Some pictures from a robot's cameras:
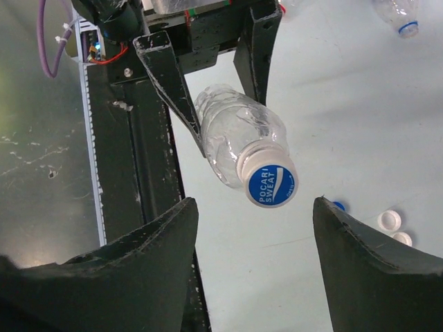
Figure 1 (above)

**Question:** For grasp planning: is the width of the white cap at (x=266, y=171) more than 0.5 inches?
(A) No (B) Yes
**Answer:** (B)

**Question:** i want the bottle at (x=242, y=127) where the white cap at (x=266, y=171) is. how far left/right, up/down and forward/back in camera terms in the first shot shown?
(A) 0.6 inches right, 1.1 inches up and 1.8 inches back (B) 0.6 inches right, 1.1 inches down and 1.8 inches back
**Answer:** (B)

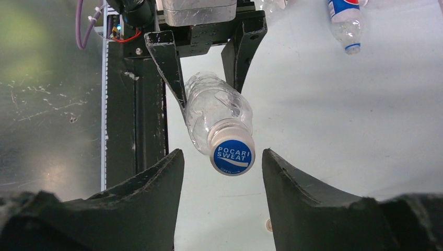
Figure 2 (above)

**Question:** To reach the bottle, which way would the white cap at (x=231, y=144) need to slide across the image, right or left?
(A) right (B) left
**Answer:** (A)

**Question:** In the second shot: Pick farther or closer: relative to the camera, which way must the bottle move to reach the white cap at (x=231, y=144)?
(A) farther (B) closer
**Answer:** (B)

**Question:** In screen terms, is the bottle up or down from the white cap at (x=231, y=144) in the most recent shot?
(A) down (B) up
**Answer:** (B)

